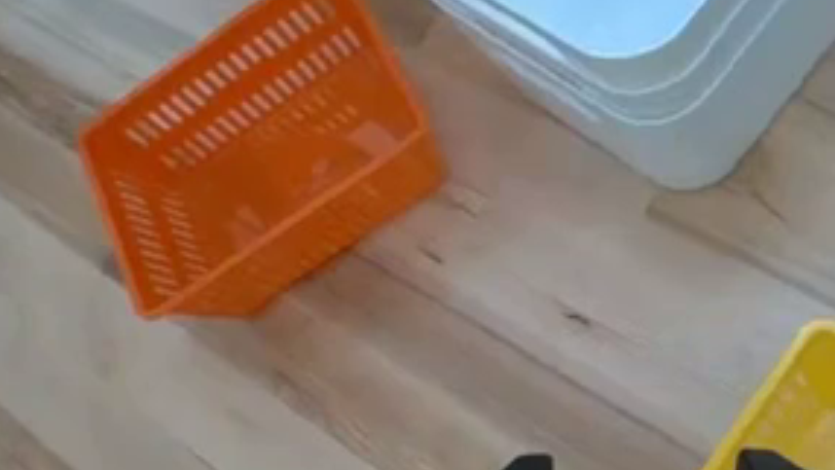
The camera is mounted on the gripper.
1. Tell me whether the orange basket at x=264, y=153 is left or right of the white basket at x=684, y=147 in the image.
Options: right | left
left
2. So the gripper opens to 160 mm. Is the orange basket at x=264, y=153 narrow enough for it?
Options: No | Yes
Yes
